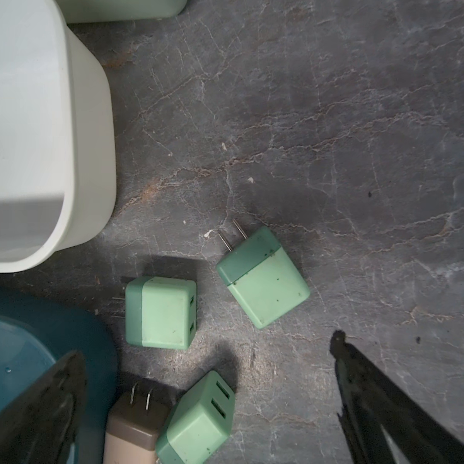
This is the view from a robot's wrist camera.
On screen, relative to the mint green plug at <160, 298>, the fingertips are lower.
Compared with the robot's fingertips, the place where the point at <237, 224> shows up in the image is higher.
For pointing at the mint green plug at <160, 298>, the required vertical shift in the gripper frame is down.
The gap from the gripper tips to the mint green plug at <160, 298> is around 8.6 cm.
